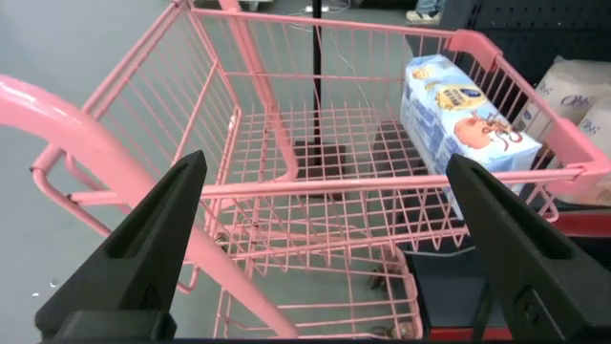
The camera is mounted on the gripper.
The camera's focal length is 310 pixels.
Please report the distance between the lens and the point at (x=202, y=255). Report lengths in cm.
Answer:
26.2
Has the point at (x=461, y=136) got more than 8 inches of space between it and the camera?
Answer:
yes
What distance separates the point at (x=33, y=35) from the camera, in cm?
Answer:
187.6
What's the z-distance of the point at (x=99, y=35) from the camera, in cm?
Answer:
190.5
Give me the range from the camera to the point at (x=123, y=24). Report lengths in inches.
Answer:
79.3
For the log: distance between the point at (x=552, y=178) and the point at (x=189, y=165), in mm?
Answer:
301
